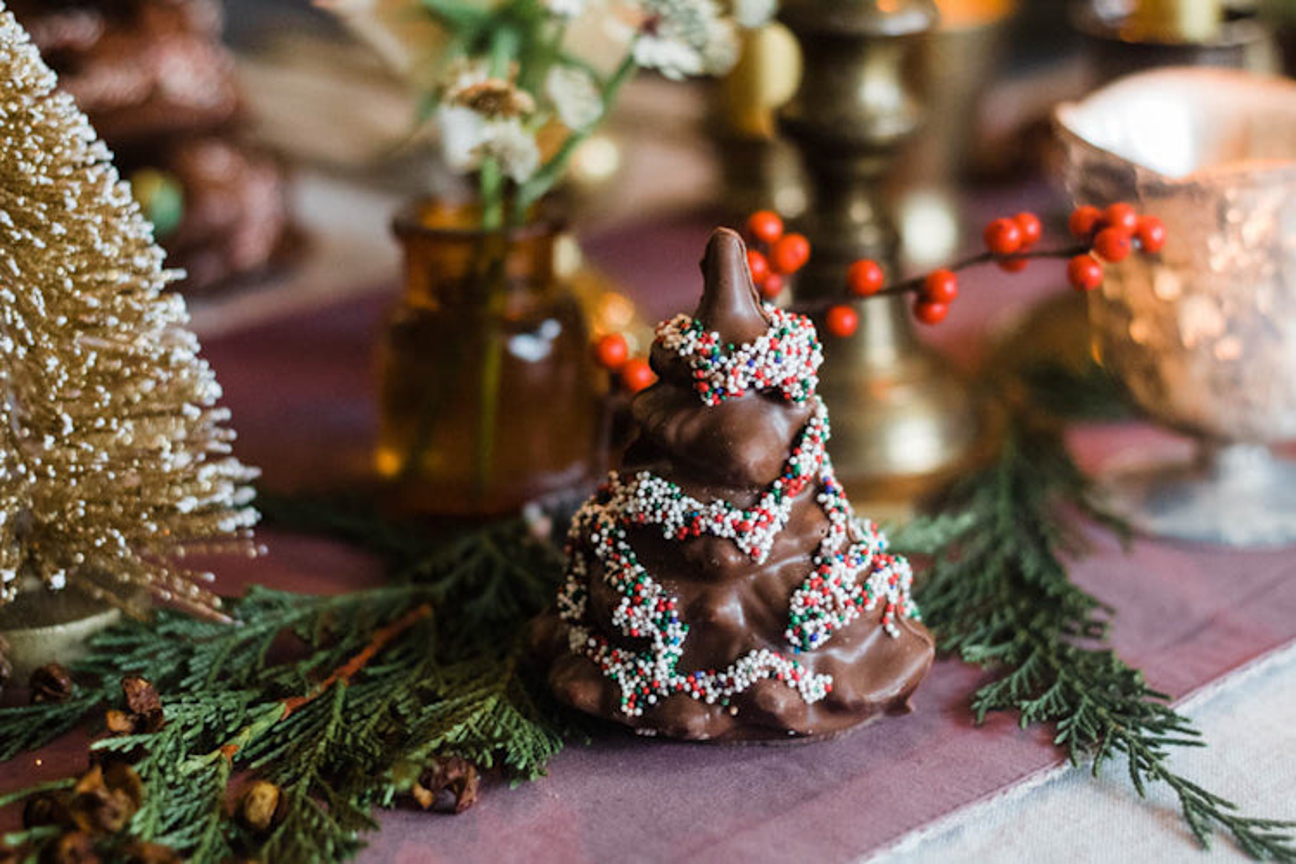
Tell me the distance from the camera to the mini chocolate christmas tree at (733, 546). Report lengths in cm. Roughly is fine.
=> 32 cm
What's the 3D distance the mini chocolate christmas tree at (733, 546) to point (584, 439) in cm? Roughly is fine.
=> 10 cm
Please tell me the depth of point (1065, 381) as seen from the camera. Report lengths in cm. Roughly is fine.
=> 47 cm
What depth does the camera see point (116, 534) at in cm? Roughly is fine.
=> 34 cm
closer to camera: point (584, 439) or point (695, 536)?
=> Point (695, 536)
